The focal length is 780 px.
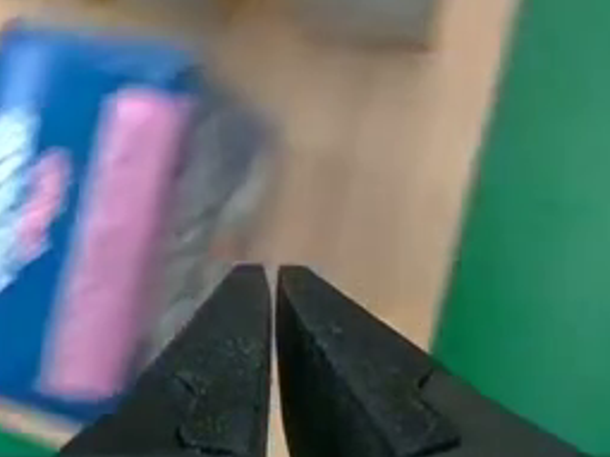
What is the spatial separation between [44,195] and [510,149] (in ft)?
0.655

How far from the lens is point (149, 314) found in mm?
143

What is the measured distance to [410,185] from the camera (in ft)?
0.833

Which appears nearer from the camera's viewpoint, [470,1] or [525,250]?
[470,1]

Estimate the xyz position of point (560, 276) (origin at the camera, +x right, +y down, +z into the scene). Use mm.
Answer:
(89, 16, 290)

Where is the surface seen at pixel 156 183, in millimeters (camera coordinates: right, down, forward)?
(-27, -8, 136)

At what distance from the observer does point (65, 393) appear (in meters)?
0.134

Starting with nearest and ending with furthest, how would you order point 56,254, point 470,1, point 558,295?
point 56,254 < point 470,1 < point 558,295

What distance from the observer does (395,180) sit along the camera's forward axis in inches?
10.01

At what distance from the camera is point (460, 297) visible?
0.967ft

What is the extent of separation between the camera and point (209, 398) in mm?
68

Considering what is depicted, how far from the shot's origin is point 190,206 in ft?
0.497

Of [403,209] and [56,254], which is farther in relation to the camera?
[403,209]

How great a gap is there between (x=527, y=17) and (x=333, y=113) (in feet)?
0.293

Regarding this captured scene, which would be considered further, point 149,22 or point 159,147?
point 149,22

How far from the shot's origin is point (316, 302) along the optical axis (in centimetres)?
9.2

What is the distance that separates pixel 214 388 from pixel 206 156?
0.091m

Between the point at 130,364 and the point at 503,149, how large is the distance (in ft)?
0.630

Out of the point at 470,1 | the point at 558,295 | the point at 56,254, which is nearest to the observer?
the point at 56,254

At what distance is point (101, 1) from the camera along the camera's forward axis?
26.1cm

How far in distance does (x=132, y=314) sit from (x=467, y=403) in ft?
0.262

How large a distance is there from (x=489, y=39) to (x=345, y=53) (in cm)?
4.5

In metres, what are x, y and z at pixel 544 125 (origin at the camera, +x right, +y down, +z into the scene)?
(0.085, -0.038, 0.291)
